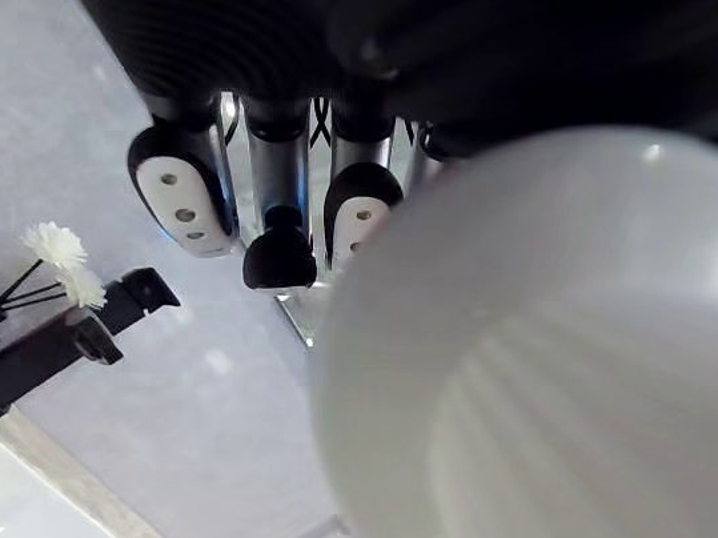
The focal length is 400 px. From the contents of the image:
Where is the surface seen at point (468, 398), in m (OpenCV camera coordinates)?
(0.018, 0.022, 0.066)

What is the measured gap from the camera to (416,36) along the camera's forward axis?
2.13 inches

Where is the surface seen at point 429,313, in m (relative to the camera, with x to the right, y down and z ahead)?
(0.012, 0.008, 0.069)

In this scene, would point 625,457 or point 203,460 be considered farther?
point 203,460

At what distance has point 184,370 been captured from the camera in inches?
20.31

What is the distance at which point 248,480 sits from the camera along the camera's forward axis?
0.558 metres

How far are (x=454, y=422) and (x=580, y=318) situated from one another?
2.6 centimetres

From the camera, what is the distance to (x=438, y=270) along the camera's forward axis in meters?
0.068

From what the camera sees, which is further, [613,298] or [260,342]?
[260,342]

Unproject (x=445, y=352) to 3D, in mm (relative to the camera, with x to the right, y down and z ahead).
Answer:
(15, 14, 68)

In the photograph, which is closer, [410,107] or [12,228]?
[410,107]

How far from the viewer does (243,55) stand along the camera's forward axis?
6.6 cm

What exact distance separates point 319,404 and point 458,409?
2.7 cm

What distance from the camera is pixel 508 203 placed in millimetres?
63

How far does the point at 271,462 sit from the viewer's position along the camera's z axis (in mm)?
575

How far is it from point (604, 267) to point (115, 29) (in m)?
0.082

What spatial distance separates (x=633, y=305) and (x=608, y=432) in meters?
0.020

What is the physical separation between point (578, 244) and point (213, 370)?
21.34 inches

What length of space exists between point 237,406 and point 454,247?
1.803ft

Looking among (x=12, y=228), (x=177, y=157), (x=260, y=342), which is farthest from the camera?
(x=260, y=342)

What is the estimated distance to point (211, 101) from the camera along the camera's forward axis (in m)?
0.081

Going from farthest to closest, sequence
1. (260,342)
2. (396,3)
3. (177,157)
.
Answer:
(260,342)
(177,157)
(396,3)

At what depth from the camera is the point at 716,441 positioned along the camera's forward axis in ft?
0.178
